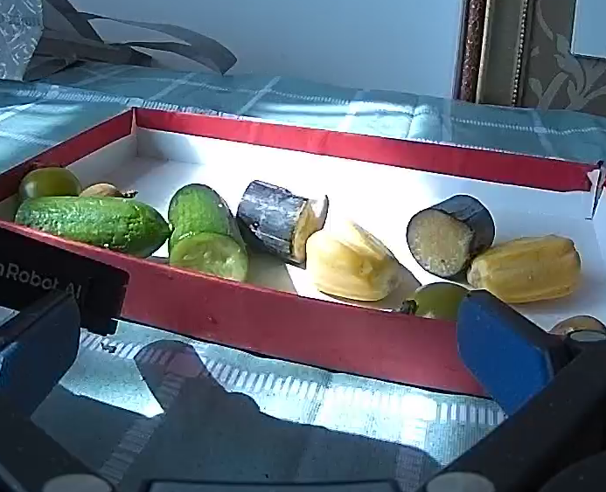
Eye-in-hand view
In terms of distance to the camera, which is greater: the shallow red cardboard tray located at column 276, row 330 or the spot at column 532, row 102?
The spot at column 532, row 102.
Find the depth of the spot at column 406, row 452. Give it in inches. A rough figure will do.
About 8 in.
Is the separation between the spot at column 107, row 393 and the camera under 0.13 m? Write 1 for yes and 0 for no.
0
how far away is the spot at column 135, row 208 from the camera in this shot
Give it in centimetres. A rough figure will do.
About 28 cm.
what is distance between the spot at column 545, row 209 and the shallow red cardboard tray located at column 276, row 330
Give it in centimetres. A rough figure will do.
About 21 cm.
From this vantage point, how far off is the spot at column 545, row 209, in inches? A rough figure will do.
About 15 in.
